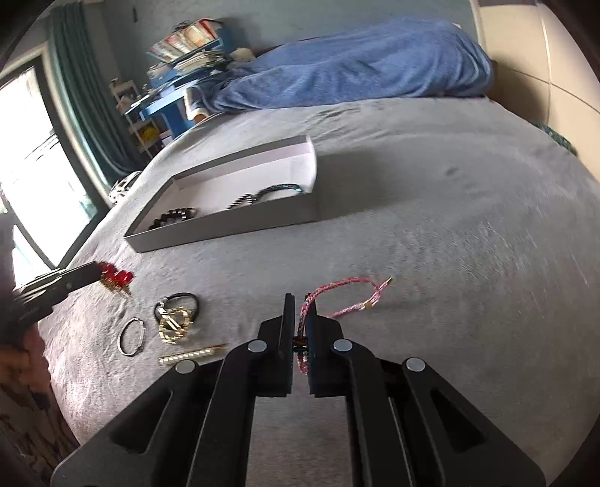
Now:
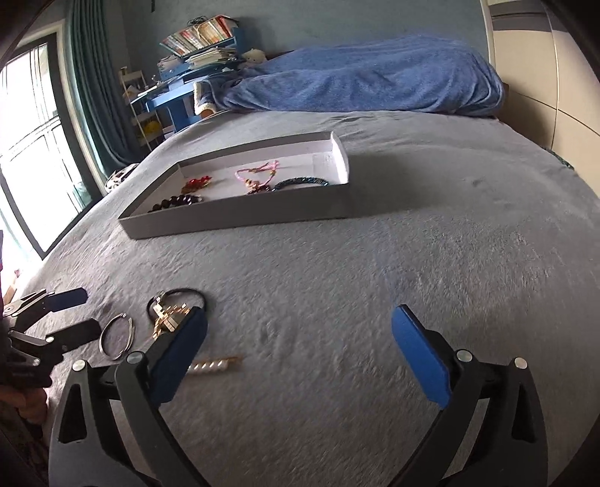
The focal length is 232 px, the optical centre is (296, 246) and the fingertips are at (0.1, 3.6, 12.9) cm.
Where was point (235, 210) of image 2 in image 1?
[221, 222]
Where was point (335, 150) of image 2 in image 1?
[311, 152]
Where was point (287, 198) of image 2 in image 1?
[263, 209]
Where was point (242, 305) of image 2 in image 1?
[225, 304]
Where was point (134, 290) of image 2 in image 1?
[143, 297]
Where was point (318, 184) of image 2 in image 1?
[291, 191]
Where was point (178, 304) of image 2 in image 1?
[177, 306]
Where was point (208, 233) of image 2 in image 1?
[200, 243]
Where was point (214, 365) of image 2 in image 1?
[203, 352]
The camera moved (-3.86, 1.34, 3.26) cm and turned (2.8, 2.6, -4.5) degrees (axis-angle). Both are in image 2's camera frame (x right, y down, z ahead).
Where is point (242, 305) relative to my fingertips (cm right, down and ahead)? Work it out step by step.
Same point in image 1: (225, 304)
Lens distortion: too large to triangulate
Depth by eye ≈ 16.0 cm
Right of the camera ≈ -3.9 cm
Down from the camera ≈ 4.3 cm
From the fingertips = (right, down, depth) - fingertips = (-3.9, 4.3, 16.0) - (0.1, 3.6, 12.9) = (-4.0, 0.7, 3.1) cm
Between the fingers? no
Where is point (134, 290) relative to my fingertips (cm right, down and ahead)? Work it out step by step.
Same point in image 1: (143, 297)
Lens distortion: too large to triangulate
Depth by eye ≈ 18.8 cm
Right of the camera ≈ -16.3 cm
Down from the camera ≈ 4.4 cm
From the fingertips = (right, down, depth) - fingertips = (-16.3, 4.4, 18.8) - (0.1, 3.6, 12.9) = (-16.4, 0.8, 5.9) cm
Between the fingers? no
